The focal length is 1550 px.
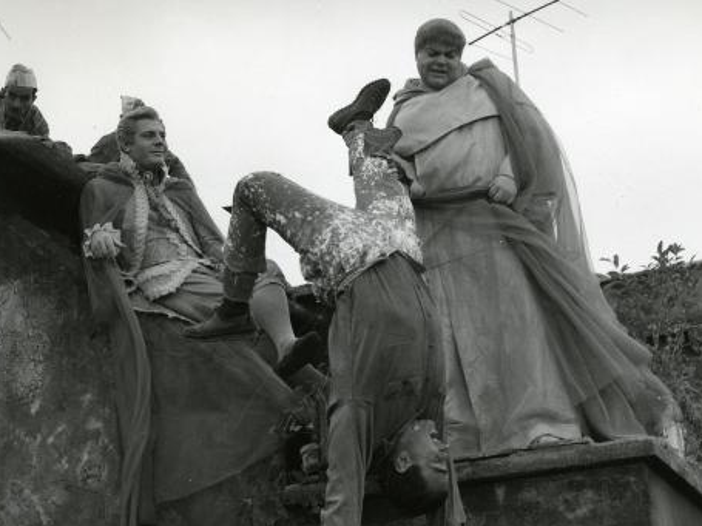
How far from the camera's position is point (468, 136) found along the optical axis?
8.00 meters

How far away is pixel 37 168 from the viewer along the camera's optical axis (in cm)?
786

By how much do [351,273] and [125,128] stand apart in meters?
2.50

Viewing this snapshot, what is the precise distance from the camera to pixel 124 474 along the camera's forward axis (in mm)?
7033

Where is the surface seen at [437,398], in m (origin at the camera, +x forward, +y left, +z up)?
(6.05, -0.34, -0.53)

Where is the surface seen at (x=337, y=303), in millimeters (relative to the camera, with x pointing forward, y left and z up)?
(5990, 54, -155)

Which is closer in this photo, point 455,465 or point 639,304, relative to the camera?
point 455,465

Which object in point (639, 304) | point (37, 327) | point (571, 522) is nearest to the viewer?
point (571, 522)

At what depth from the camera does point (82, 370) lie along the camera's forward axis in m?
7.67

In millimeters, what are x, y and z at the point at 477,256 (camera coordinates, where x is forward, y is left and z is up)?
(7803, -638, 31)

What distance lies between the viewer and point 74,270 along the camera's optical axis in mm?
7914

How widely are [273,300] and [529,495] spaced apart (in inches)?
55.7

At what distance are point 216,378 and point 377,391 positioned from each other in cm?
165

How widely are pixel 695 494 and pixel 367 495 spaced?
161 cm

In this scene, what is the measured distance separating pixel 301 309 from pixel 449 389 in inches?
32.4

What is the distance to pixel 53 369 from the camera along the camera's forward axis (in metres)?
7.73

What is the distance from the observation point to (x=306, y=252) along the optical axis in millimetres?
6136

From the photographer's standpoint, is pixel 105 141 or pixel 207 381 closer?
pixel 207 381

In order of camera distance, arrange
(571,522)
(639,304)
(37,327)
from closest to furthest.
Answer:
(571,522), (37,327), (639,304)

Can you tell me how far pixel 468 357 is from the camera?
7620mm

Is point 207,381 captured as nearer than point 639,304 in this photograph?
Yes

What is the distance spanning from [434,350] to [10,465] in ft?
8.64

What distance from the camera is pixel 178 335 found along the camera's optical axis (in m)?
7.46
